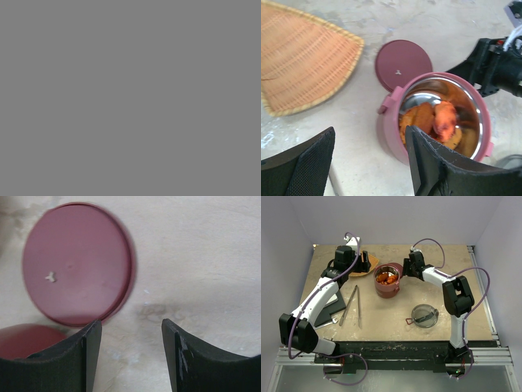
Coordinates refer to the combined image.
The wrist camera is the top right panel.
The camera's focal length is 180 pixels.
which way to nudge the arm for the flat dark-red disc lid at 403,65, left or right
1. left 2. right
2.
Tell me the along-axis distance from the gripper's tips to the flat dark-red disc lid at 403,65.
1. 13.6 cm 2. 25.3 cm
2.
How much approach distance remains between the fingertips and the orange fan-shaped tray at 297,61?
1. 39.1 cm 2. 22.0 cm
2.
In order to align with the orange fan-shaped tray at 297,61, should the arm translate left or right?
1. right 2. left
2.
